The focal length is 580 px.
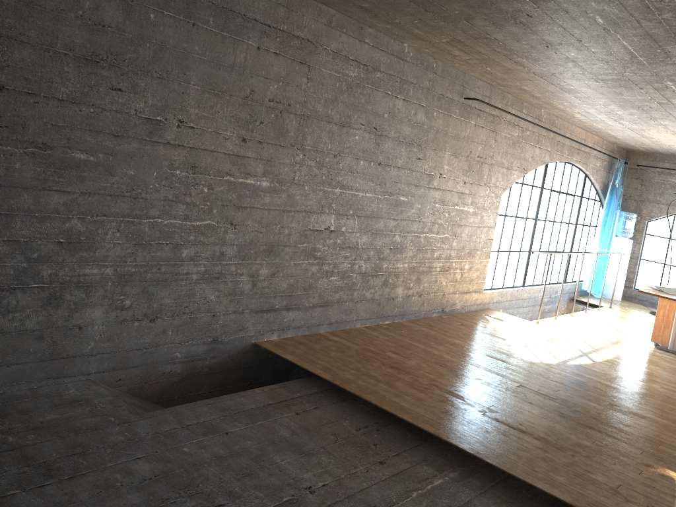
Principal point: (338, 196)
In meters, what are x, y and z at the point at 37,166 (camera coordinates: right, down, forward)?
(-1.53, -0.15, 2.97)

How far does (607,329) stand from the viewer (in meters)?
7.05

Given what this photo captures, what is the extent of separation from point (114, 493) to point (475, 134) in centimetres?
485

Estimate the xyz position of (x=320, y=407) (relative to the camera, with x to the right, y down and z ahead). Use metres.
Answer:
(-0.11, 1.27, 3.53)

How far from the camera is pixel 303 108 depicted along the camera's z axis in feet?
14.0

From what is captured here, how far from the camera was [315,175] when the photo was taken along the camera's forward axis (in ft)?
14.7

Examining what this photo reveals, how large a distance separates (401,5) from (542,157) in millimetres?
4292

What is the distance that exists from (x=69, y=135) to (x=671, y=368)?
573cm

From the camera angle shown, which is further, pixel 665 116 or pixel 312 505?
pixel 665 116

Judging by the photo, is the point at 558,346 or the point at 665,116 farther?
the point at 665,116

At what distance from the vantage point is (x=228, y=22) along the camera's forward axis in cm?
367

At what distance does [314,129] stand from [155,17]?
4.82 ft

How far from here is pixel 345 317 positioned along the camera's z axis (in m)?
5.04

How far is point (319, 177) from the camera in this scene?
14.8ft

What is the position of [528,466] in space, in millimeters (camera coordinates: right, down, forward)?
(998, 1413, 3054)

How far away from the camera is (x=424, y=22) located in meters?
4.25

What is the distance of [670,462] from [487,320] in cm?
299

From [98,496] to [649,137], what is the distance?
800 centimetres

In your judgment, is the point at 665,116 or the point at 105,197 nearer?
the point at 105,197

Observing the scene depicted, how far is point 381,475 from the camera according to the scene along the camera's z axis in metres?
2.85

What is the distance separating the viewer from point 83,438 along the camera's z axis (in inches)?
107

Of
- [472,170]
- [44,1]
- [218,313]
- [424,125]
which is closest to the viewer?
[44,1]

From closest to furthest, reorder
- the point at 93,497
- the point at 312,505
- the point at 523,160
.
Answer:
the point at 93,497, the point at 312,505, the point at 523,160
